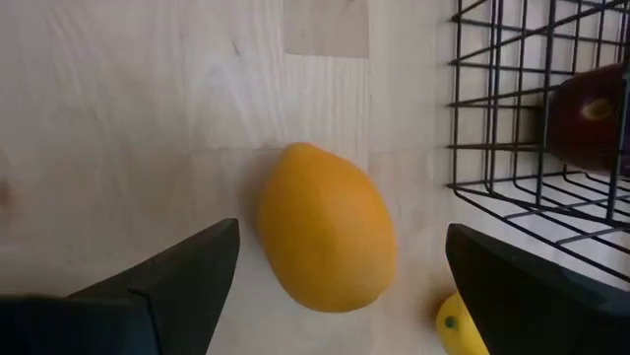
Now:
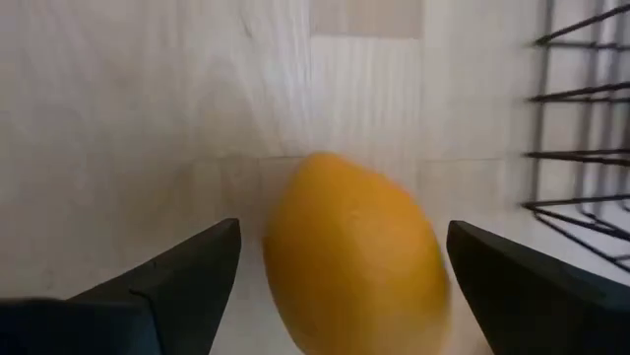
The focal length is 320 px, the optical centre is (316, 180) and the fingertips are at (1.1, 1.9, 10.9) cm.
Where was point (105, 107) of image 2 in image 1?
[118, 108]
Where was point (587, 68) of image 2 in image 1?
[487, 83]
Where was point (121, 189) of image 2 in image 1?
[132, 178]
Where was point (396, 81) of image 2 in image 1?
[350, 90]
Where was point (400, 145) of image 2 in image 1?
[354, 140]
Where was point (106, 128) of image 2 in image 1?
[119, 126]
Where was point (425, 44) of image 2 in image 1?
[371, 63]
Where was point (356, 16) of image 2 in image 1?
[320, 40]
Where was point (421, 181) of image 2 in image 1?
[372, 169]
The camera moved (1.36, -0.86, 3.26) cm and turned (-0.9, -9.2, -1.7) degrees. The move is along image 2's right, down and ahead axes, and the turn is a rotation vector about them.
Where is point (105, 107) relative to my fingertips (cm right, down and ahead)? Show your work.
Same point in image 1: (118, 108)
Lens distortion: small
Corrected for the turn = (118, 108) rotated by (0.9, 9.2, 1.7) degrees = (185, 104)
Disparity in x = 185 − 105 = 80 px
Pixels from centre = 185 − 316 = -131 px
Depth = (focal length × move right − pixels from centre × move ahead) / disparity = (320 × 1.36 − (-131) × 3.26) / 80 = (435.2 − (-427.06)) / 80 = 862.26 / 80 = 10.8 cm
Right of the camera = (x − centre x) × depth / focal length = (105 − 316) × 10.8 / 320 = -7.1 cm
Down from the camera = (y − centre y) × depth / focal length = (107 − 180) × 10.8 / 320 = -2.5 cm
Offset = (right, down, depth) − fingertips = (-7.1, -2.5, 10.8) − (1.1, 1.9, 10.9) = (-8.2, -4.4, -0.1) cm
Between the fingers? no
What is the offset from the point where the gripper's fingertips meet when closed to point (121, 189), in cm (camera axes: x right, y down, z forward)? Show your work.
Same point in image 1: (132, 178)
Lens distortion: small
Corrected for the turn = (132, 178) rotated by (0.9, 9.2, 1.7) degrees = (195, 169)
Disparity in x = 195 − 121 = 74 px
Pixels from centre = 195 − 316 = -121 px
Depth = (focal length × move right − pixels from centre × move ahead) / disparity = (320 × 1.36 − (-121) × 3.26) / 74 = (435.2 − (-394.46)) / 74 = 829.66 / 74 = 11.2 cm
Right of the camera = (x − centre x) × depth / focal length = (121 − 316) × 11.2 / 320 = -6.8 cm
Down from the camera = (y − centre y) × depth / focal length = (189 − 180) × 11.2 / 320 = 0.3 cm
Offset = (right, down, depth) − fingertips = (-6.8, 0.3, 11.2) − (1.1, 1.9, 10.9) = (-7.9, -1.6, 0.3) cm
Between the fingers? no
